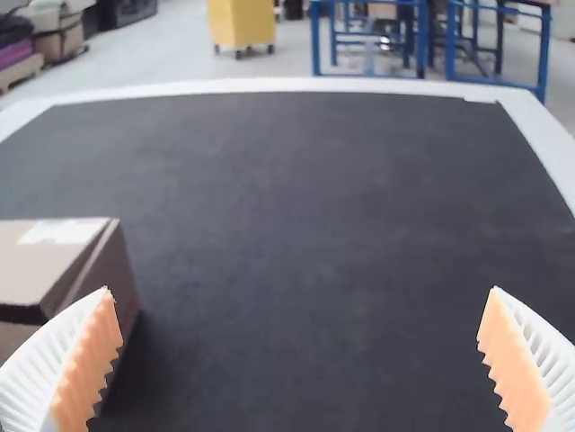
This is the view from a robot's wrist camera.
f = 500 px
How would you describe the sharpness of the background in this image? Soft and somewhat blurry
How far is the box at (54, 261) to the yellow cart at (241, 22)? about 3955 mm
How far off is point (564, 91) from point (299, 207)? about 3989 mm
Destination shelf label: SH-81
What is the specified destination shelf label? SH-81
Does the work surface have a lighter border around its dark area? Yes, the dark surface has a lighter border.
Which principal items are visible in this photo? Cardboard box, dark tabletop, gripper fingers, yellow bin, blue metal frames
